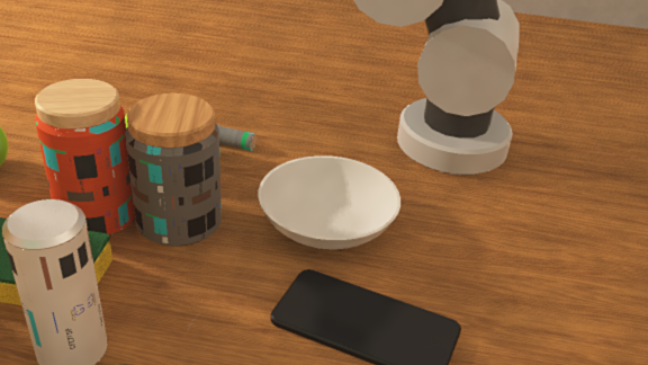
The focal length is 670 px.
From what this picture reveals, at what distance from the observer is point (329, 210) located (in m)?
0.70

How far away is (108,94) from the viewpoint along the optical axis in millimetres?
603

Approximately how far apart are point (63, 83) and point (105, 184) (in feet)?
0.32

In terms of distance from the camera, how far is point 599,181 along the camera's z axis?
0.79m

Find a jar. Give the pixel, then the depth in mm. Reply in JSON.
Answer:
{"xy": [174, 168], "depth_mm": 590}

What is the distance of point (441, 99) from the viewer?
744mm

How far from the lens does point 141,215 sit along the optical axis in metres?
0.63

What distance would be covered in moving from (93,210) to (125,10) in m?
0.60

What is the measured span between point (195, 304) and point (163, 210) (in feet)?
0.30

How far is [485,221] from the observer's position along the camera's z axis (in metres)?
0.71

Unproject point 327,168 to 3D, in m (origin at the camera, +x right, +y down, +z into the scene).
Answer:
(0.004, -0.015, 0.727)

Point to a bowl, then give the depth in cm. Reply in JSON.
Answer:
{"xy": [329, 201], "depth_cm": 71.7}

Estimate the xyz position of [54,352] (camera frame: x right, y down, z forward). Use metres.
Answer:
(-0.199, 0.125, 0.496)

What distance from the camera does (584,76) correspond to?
3.386 feet

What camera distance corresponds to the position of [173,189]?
1.978 ft

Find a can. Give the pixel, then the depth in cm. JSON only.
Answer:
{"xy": [56, 285], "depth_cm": 46.1}
